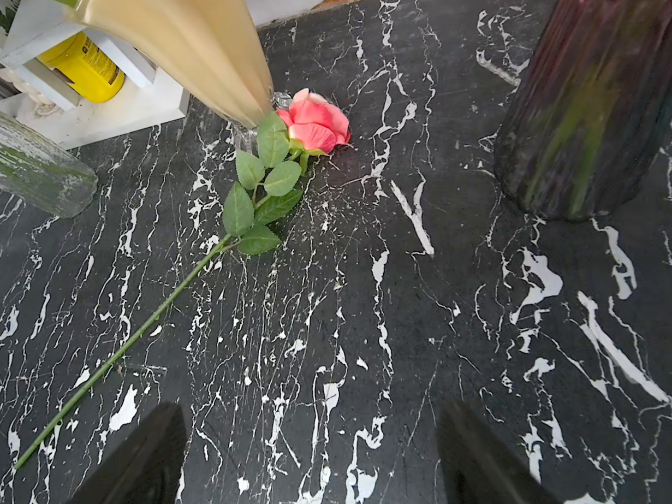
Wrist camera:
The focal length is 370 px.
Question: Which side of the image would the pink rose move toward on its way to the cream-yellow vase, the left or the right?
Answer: left

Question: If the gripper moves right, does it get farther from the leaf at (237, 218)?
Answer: yes

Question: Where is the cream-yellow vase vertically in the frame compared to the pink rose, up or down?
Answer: up

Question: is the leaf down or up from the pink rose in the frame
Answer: down

